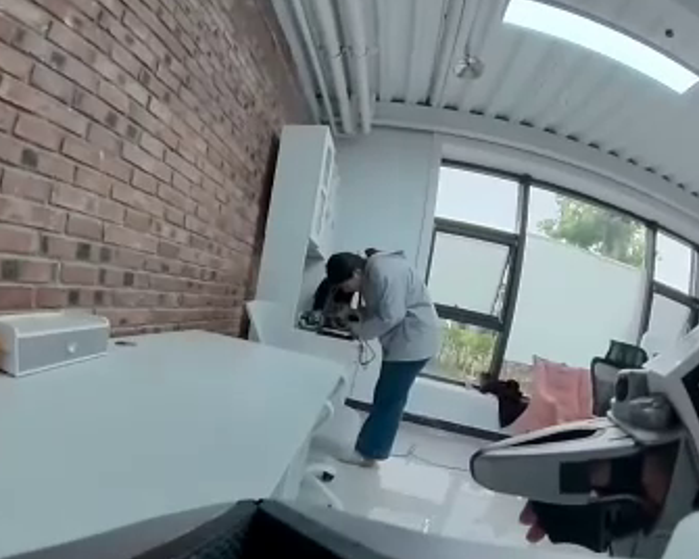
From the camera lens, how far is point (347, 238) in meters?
3.011

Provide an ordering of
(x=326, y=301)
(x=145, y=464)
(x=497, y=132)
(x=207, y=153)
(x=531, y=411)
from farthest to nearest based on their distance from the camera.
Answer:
(x=497, y=132) → (x=531, y=411) → (x=326, y=301) → (x=207, y=153) → (x=145, y=464)

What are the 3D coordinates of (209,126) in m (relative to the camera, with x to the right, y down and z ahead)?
(-0.494, -0.612, 1.111)

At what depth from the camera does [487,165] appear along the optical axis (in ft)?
11.014

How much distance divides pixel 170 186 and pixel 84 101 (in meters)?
0.404

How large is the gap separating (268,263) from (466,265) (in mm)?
2284

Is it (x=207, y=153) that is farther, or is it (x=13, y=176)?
(x=207, y=153)

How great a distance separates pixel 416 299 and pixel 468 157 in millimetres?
2182

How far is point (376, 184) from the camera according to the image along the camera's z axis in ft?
10.078

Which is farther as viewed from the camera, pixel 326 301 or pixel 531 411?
pixel 531 411

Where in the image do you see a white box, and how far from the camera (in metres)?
(46, 341), 0.351 metres

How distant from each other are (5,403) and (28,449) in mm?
127

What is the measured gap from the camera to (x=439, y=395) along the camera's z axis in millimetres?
2847

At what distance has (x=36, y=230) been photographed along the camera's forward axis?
1.478ft

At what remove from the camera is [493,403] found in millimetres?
2806

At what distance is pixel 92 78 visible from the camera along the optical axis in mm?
546

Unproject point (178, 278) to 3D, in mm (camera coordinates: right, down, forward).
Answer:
(-602, -24, 1023)

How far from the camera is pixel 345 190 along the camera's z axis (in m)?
3.060
